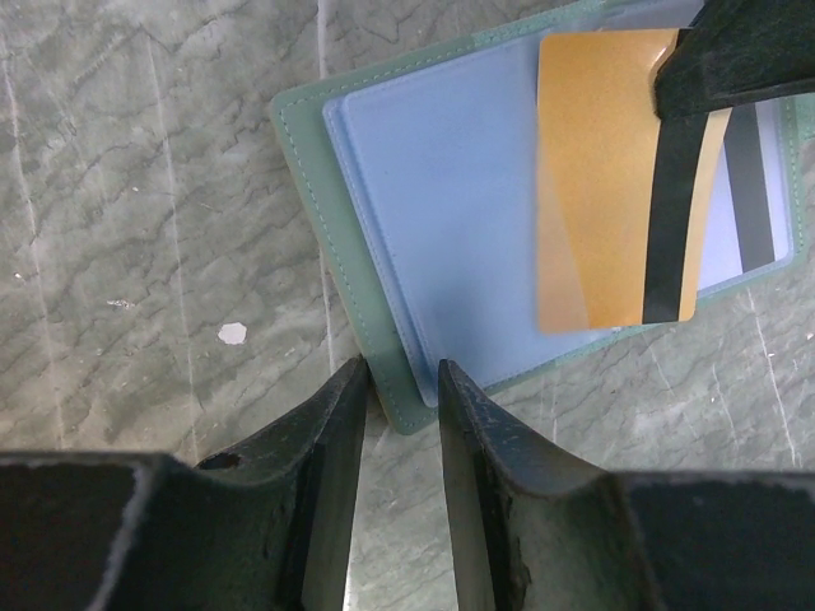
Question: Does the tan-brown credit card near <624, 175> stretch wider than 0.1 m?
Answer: No

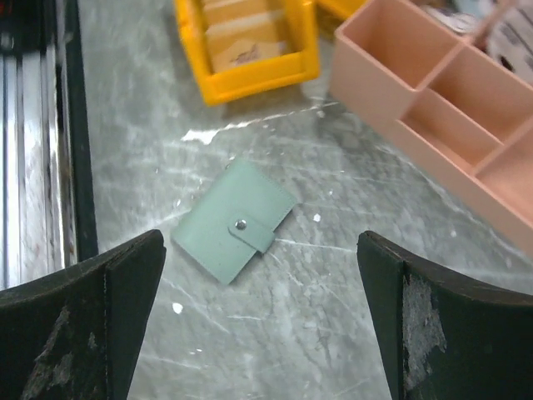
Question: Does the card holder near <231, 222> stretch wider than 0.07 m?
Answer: Yes

